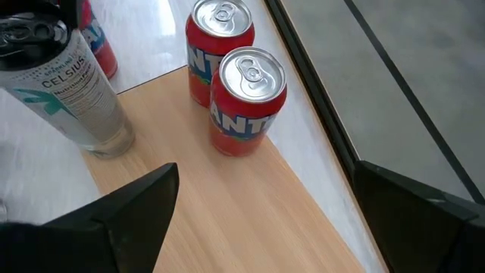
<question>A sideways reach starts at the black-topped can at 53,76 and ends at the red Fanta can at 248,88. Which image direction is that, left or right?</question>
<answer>Right</answer>
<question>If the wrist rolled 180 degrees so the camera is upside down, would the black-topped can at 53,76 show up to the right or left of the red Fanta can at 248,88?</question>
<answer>Right</answer>
